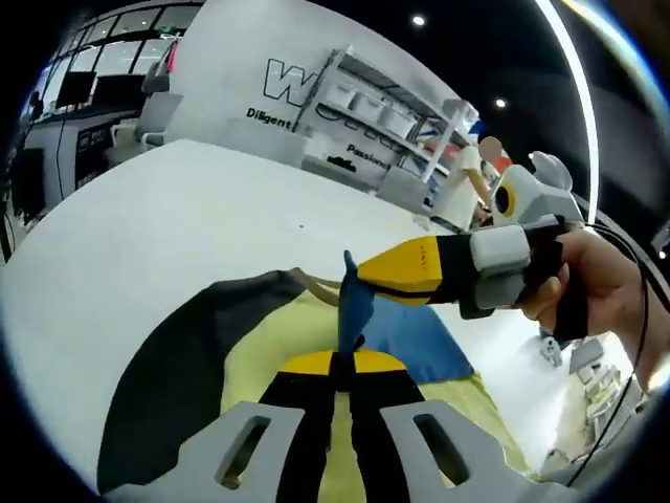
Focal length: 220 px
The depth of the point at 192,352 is 11.8 centimetres.
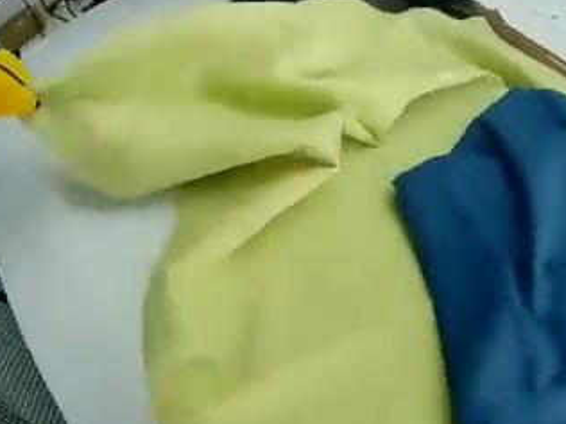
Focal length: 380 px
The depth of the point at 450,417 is 11.3 centimetres.
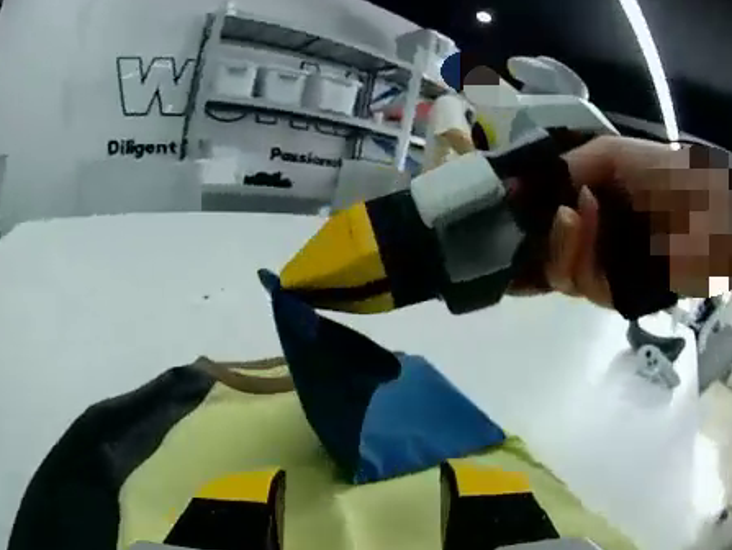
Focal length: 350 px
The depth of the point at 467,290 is 13.9 centimetres.
